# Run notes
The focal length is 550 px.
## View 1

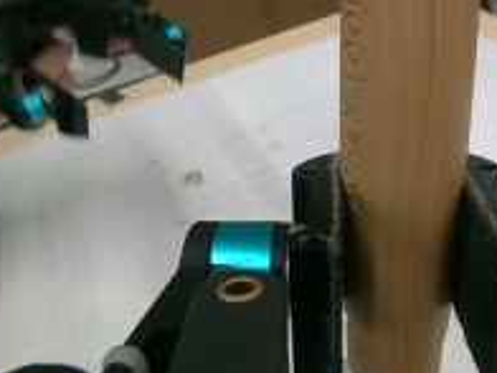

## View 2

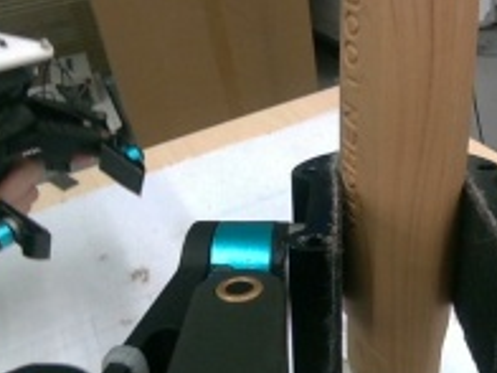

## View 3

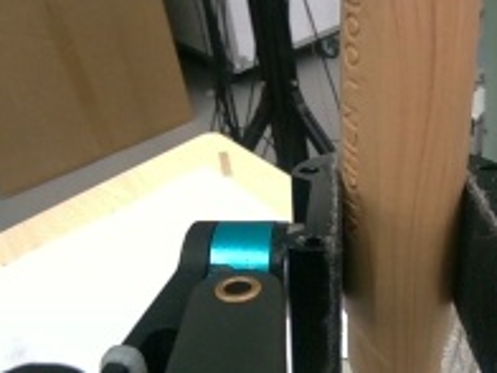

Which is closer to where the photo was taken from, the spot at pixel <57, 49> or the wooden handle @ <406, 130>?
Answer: the wooden handle @ <406, 130>
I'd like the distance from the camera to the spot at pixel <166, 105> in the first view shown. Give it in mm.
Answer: 597 millimetres
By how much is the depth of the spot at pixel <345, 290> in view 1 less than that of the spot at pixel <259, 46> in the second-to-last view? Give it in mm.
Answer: 1967 millimetres
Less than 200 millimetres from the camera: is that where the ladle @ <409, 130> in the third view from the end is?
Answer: yes
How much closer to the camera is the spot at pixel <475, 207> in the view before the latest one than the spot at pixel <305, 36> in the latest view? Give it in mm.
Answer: 2397 millimetres
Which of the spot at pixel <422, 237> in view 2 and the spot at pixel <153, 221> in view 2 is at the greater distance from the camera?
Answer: the spot at pixel <153, 221> in view 2
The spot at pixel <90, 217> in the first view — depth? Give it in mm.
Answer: 469 millimetres
